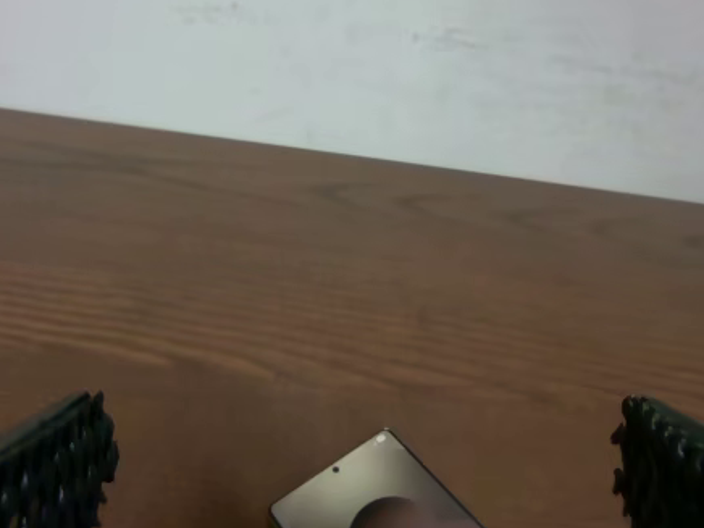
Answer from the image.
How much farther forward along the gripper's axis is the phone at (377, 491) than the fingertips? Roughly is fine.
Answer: 0.10m
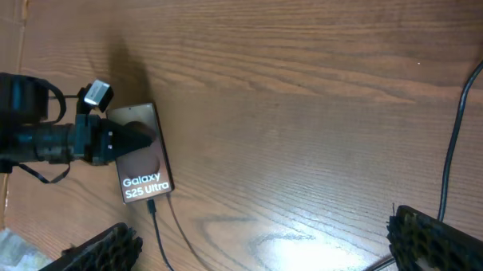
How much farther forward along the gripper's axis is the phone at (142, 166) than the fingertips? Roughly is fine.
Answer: 0.30m
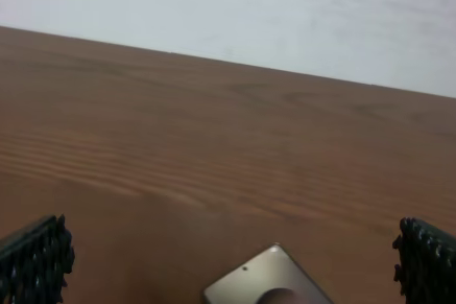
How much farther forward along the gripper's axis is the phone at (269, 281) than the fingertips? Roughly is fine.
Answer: 0.11m
